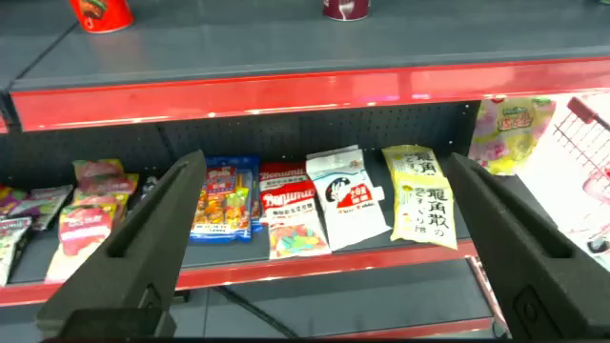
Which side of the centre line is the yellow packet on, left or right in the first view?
Right
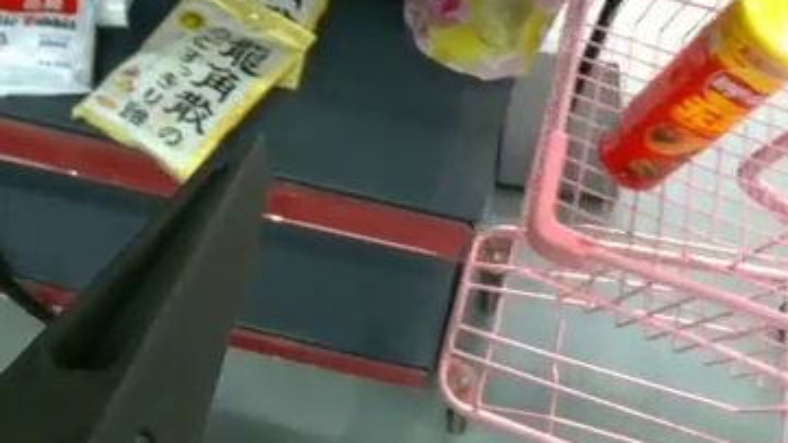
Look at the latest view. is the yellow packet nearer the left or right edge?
Left
